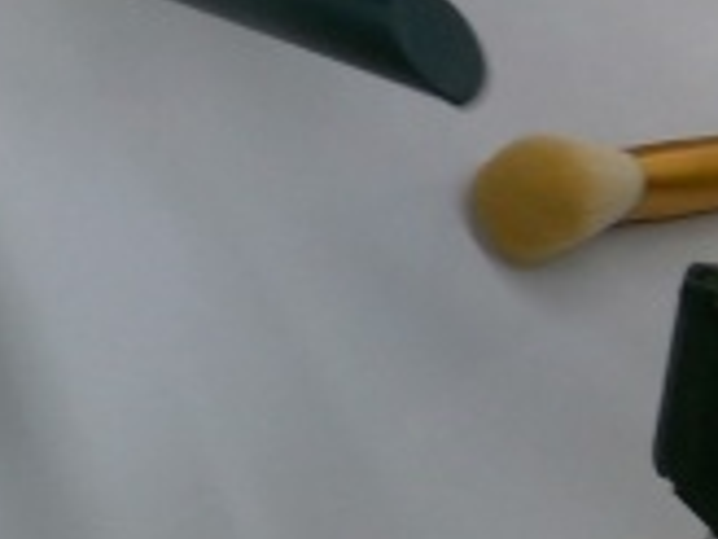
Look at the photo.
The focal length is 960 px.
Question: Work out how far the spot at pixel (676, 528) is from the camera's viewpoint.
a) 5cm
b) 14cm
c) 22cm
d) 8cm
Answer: c)

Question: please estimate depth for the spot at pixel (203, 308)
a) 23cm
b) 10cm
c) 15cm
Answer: a)

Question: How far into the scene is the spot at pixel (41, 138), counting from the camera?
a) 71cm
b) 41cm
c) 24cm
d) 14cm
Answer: c)

